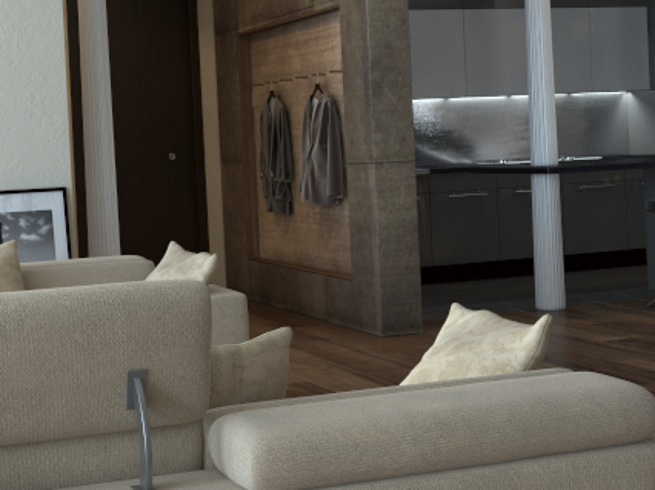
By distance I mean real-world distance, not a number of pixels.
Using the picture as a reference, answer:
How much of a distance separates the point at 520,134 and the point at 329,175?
3694 mm

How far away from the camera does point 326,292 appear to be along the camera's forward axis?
28.8 feet

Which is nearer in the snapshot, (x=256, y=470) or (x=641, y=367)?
(x=256, y=470)

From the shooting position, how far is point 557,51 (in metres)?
11.5

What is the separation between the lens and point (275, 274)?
9655mm

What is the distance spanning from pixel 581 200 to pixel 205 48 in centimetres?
329

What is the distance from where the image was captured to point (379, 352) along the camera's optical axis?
24.6ft

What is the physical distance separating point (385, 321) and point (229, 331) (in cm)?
278

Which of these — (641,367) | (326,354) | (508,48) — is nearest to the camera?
(641,367)

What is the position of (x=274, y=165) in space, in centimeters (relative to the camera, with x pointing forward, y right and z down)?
(957, -37, -56)

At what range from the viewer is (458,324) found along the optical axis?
11.0ft

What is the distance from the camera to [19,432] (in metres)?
2.33

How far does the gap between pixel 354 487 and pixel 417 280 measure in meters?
5.78

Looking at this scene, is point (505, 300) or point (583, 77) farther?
point (583, 77)

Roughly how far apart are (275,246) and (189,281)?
7.51m

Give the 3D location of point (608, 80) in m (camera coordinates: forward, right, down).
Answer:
(11.68, 2.39, -1.41)

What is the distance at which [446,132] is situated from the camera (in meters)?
11.5

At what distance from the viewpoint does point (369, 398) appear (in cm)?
254

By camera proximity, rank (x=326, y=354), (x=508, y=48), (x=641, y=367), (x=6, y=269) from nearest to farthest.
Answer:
1. (x=6, y=269)
2. (x=641, y=367)
3. (x=326, y=354)
4. (x=508, y=48)

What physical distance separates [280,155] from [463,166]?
1.87 meters

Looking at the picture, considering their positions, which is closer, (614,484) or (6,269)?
(614,484)

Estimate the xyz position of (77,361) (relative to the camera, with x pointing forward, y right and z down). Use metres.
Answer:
(2.32, -0.43, 0.20)

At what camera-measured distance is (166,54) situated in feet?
34.6
